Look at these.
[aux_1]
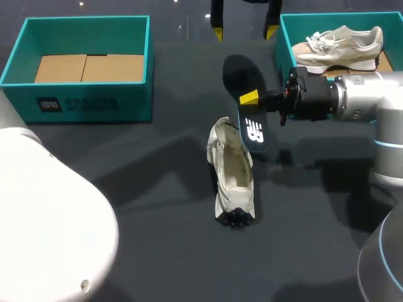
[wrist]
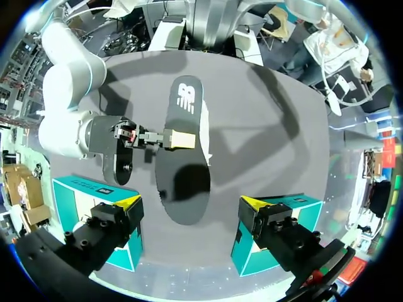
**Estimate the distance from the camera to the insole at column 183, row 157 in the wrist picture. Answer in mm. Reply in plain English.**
The camera sees the insole at column 183, row 157 in the wrist picture at a depth of 210 mm.

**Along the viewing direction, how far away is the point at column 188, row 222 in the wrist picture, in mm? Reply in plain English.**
Seen from the camera, the point at column 188, row 222 in the wrist picture lies at a depth of 199 mm.

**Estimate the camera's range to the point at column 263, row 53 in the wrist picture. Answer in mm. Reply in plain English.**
From where the picture was taken, the point at column 263, row 53 in the wrist picture is about 1381 mm away.

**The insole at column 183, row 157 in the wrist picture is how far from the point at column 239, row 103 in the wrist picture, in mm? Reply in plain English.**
Straight-line distance, the point at column 239, row 103 in the wrist picture to the insole at column 183, row 157 in the wrist picture: 387 mm.

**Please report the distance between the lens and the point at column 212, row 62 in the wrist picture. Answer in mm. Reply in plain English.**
Looking through the camera, the point at column 212, row 62 in the wrist picture is about 483 mm away.

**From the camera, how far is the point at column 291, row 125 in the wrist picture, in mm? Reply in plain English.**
The point at column 291, row 125 in the wrist picture is at a depth of 500 mm.

